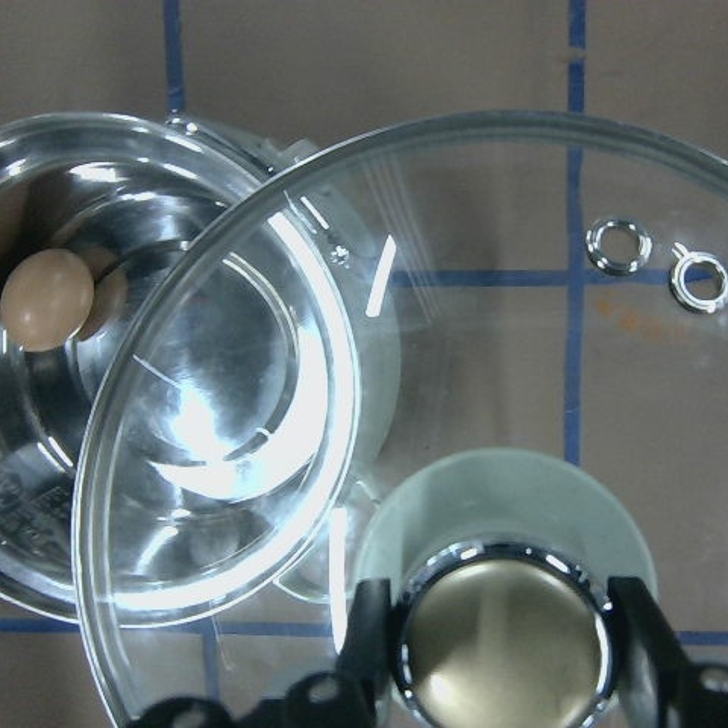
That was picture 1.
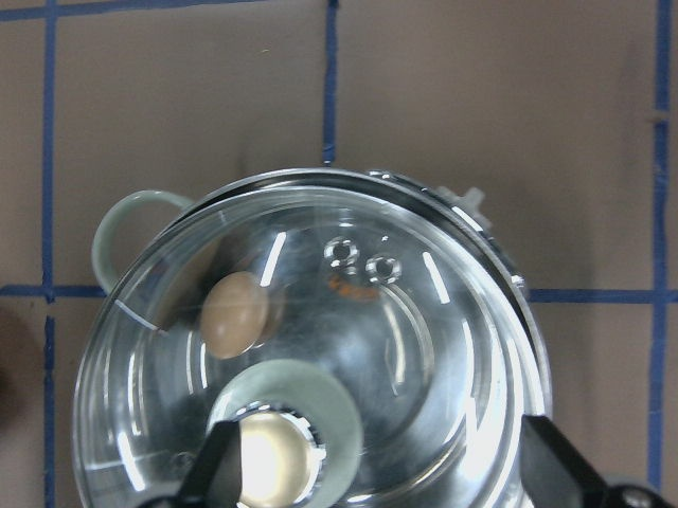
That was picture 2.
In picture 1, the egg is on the left.
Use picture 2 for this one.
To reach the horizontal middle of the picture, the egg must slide right.
